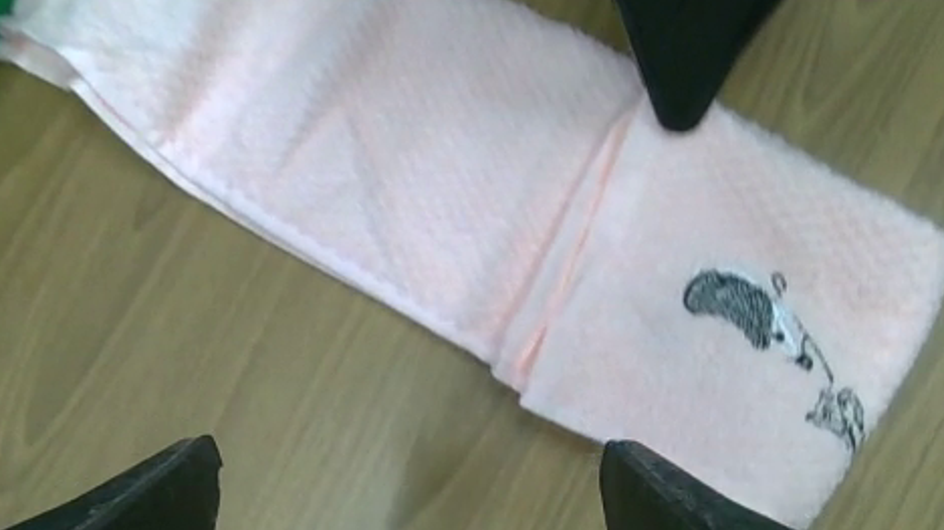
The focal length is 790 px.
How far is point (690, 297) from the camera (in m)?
0.28
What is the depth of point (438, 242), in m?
0.30
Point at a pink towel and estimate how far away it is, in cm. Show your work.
Position in the image: (704, 297)
Edge pixels: (389, 304), (549, 22)
Size in pixels = sqrt((549 - 389)^2 + (304 - 22)^2) = 324 px
Actual size: about 12.5 cm
Depth = focal length * actual size / size in pixels = 790 * 12.5 / 324 = 30.5 cm
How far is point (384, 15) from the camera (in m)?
0.31
